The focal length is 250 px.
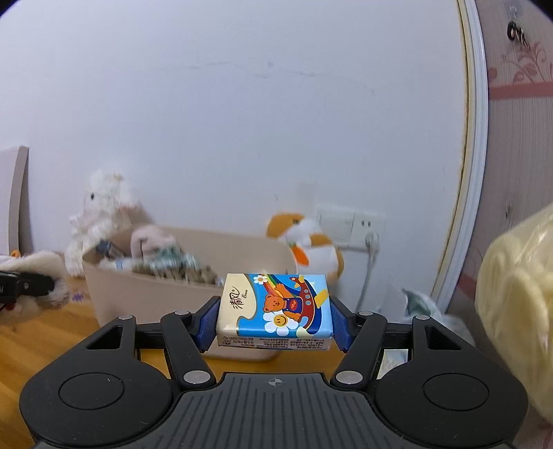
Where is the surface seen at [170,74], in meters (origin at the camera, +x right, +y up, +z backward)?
(-0.219, 0.358, -0.431)

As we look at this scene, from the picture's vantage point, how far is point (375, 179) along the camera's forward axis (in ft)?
1.770

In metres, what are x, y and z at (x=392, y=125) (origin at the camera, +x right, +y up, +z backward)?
(0.271, 0.269, -0.501)

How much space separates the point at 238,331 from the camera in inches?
4.64

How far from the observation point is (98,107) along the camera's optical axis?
432 mm

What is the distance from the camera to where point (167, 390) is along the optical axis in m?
0.049

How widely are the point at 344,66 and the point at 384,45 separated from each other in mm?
135

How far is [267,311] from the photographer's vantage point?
0.415 ft

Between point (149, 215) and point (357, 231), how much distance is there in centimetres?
47.2

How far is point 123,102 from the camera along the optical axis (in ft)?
1.438

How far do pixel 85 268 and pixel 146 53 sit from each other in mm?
477

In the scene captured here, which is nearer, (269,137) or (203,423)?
(203,423)

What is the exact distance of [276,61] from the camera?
0.443 metres

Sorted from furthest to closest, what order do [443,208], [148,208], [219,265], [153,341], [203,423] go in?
[443,208] > [148,208] > [219,265] > [153,341] > [203,423]

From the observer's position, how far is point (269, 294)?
13.4 centimetres

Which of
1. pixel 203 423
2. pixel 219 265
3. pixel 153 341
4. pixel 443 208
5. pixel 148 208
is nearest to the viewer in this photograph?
pixel 203 423

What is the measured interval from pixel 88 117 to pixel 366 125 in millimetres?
642

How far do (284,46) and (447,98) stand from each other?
433 mm

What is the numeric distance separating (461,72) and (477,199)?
367 mm

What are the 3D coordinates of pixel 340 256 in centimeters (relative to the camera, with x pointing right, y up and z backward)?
(13.0, -2.7, -48.5)

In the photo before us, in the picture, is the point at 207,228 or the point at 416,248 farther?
the point at 416,248

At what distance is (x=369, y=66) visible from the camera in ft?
1.486

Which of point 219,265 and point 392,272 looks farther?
point 392,272
